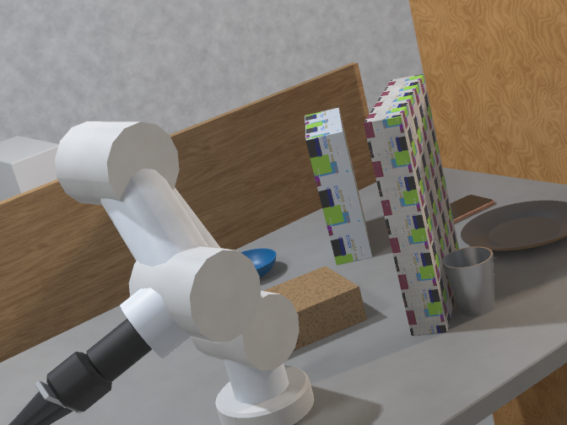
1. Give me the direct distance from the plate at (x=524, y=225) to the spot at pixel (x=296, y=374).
0.6 m
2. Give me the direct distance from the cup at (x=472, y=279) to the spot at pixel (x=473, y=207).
0.4 m
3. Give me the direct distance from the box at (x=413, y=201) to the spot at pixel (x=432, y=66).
0.8 m
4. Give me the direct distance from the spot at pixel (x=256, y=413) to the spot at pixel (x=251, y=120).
0.9 m
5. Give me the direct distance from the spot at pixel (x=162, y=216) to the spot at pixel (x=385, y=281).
0.6 m
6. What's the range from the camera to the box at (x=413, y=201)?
1.3 m
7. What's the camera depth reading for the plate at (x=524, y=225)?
1.7 m
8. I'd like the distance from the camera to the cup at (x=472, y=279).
1.4 m
